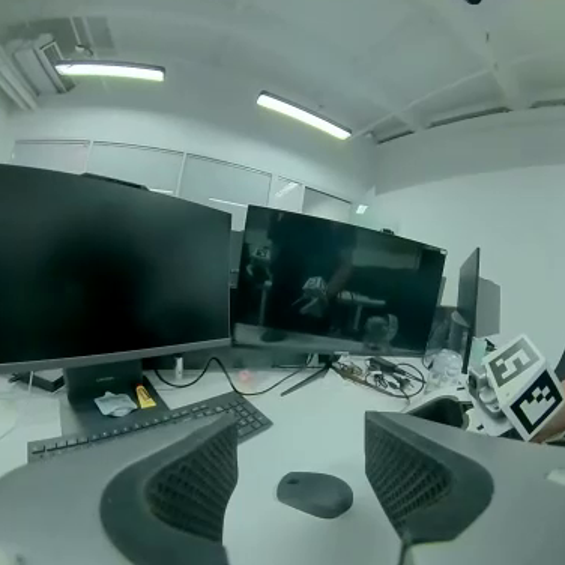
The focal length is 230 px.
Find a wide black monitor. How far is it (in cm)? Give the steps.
Position in the image: (320, 284)
Opposite edges: (330, 351), (348, 223)
Size in the image = √((348 - 330)² + (351 - 223)²) = 129 px
Physical size ≈ 35.8 cm
Distance = focal length · physical size / size in the image = 230 · 35.8 / 129 = 63.8 cm
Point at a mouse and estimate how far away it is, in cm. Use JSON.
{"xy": [320, 496], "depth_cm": 26.7}
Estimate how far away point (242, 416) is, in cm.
42.4
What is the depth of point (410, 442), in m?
0.08
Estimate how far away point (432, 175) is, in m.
2.71
